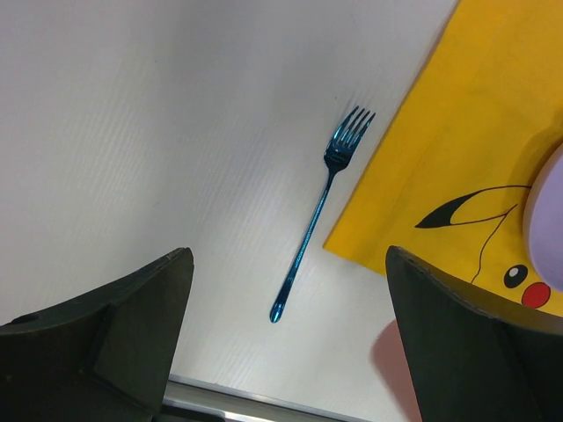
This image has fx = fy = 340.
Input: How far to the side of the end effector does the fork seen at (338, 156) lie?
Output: 4.2 cm to the right
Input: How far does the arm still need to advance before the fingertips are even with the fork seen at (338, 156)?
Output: 14.1 cm
